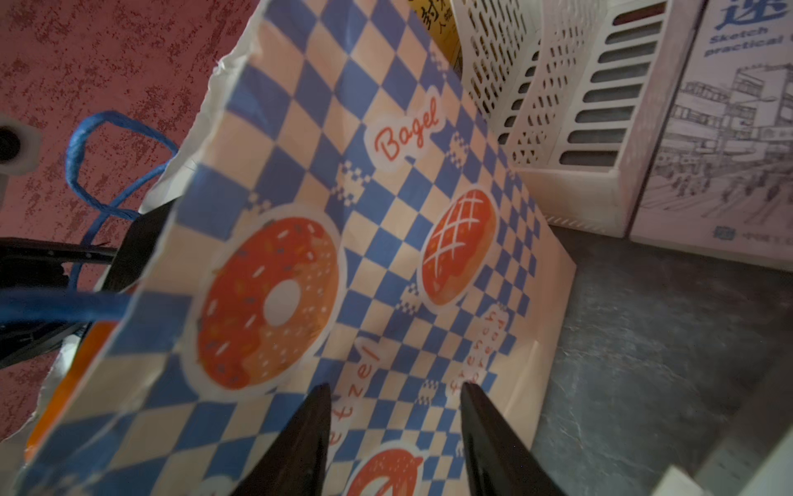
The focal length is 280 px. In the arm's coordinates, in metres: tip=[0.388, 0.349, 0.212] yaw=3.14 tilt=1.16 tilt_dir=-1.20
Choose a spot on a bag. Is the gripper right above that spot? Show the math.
Bag: pixel (365, 192)
Spot straight below the gripper: (547, 419)
Offset right in the image ≈ 0.016 m, ignoring height (the point only appears left of the landing spot because of the viewpoint)
Offset up in the image ≈ 0.054 m
Image right, in the arm's axes = (cos(yaw), sin(yaw)) = (cos(3.14), sin(3.14)) = (-1.000, 0.002)
Image up, in the arm's axes = (-sin(yaw), cos(yaw)) = (-0.002, -1.000)
Move = offset right × image right + offset up × image up = 0.016 × (-1.000, 0.002) + 0.054 × (-0.002, -1.000) = (-0.016, -0.054) m
Target = tip + move = (0.388, 0.349) + (-0.016, -0.054) = (0.372, 0.295) m
Distance to move = √((-0.016)² + (-0.054)²) = 0.056 m
Lined up (within 0.02 m)? 0.056 ≥ 0.02, so no
